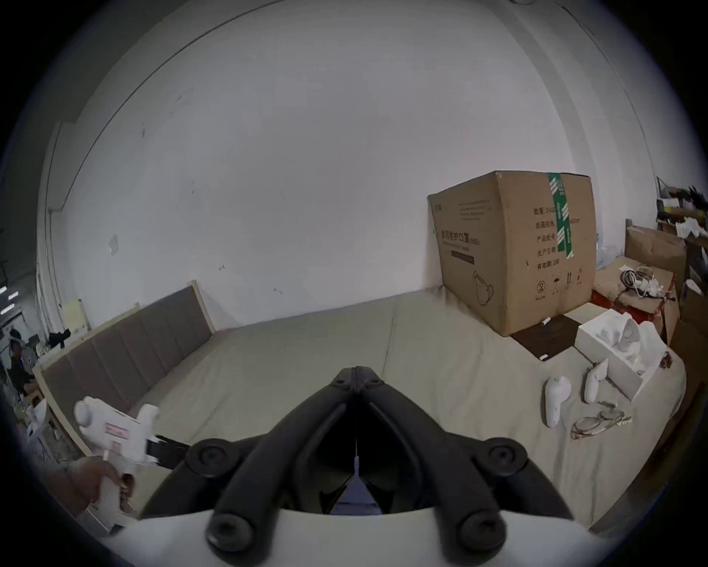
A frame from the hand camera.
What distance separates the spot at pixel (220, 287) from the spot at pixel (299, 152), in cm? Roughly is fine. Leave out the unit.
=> 93
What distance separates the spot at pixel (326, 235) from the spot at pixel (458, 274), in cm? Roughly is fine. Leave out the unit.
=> 68
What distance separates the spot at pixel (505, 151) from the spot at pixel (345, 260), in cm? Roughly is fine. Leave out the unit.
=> 122
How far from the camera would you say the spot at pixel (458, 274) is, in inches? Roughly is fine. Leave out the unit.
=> 34
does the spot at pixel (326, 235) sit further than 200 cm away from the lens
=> No.
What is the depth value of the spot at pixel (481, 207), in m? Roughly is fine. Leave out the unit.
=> 0.54
